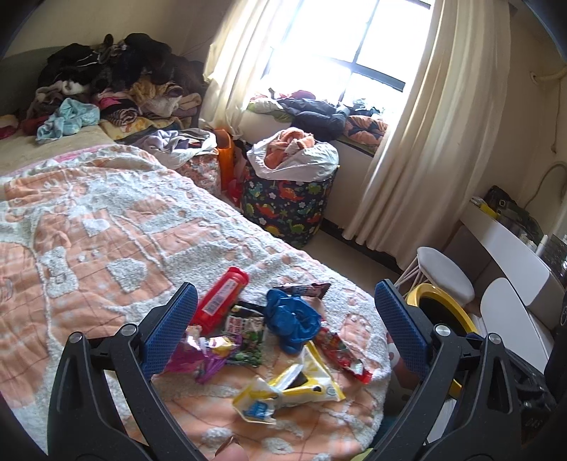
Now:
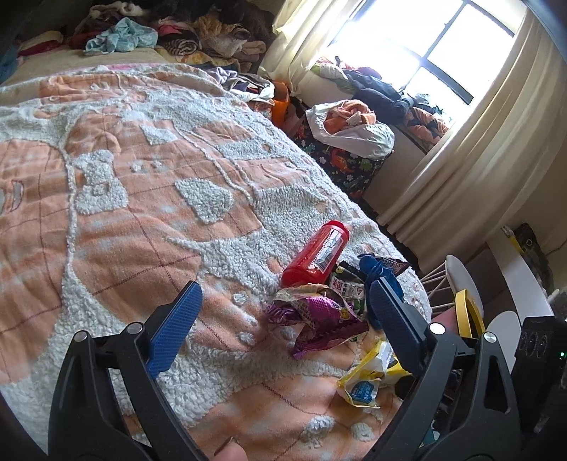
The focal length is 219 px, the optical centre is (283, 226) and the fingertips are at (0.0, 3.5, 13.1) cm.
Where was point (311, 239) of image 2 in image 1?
[212, 288]
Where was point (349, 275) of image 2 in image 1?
[247, 312]
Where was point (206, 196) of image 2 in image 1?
[128, 271]
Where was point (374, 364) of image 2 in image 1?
[258, 386]
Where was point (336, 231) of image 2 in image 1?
[231, 277]
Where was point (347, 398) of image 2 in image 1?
[240, 414]
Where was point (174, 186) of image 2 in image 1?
[106, 268]
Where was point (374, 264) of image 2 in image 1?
[276, 296]
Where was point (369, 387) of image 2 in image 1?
[262, 405]
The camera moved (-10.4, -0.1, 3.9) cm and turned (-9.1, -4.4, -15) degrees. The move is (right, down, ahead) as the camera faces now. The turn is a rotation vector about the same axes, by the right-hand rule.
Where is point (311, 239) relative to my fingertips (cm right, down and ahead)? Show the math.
Same point in image 1: (212, 288)
Lens distortion: too large to triangulate
Estimated depth ≈ 21.2 cm
Right of the camera = (x − centre x) × depth / focal length = (311 − 283) × 21.2 / 219 = 2.7 cm
Down from the camera = (y − centre y) × depth / focal length = (239 − 226) × 21.2 / 219 = 1.3 cm
Offset = (right, down, depth) − fingertips = (2.7, 1.3, 21.2) − (0.0, 3.5, 13.1) = (2.7, -2.2, 8.1) cm
Between the fingers? no
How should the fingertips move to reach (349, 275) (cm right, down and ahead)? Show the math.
Same point in image 1: (247, 312)
Lens distortion: too large to triangulate
Estimated depth ≈ 20.0 cm
Right of the camera ≈ 6.4 cm
Down from the camera ≈ 4.8 cm
Offset = (right, down, depth) − fingertips = (6.4, 4.8, 20.0) − (0.0, 3.5, 13.1) = (6.4, 1.3, 6.9) cm
Between the fingers? no
